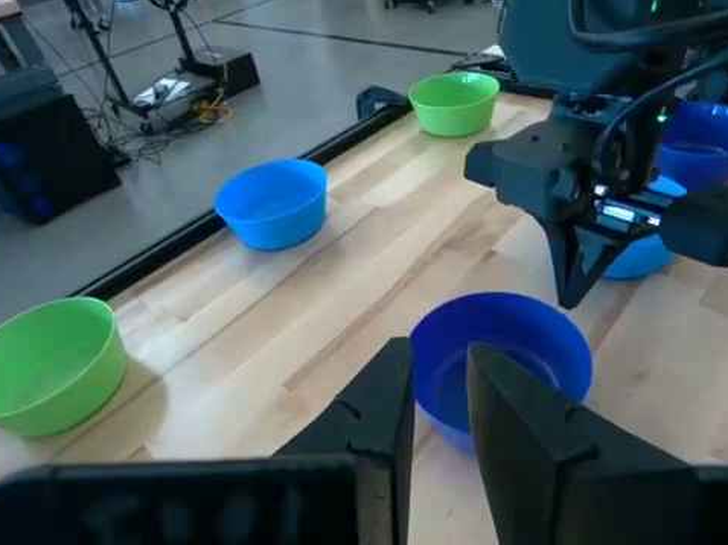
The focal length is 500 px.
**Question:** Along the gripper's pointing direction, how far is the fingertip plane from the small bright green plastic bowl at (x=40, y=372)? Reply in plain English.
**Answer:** Along where the gripper points, the separation between its tips and the small bright green plastic bowl at (x=40, y=372) is 26.2cm.

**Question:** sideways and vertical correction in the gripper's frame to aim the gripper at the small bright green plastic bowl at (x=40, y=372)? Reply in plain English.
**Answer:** To center the small bright green plastic bowl at (x=40, y=372) on the tool axis, the gripper moves 31.4cm left and 16.2cm down.

